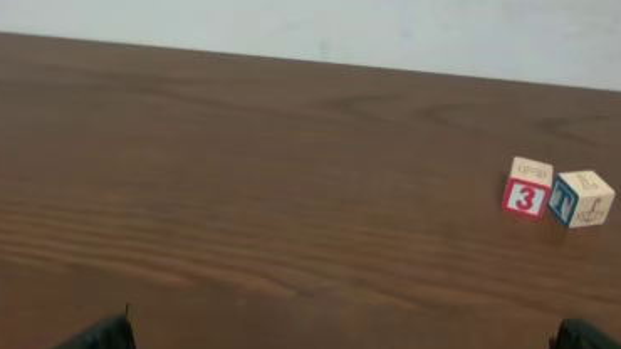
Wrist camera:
<question>How wide must the gripper open to fit around the red-faced cube at (529, 185)? [centimetres] Round it.</question>
<answer>3</answer>
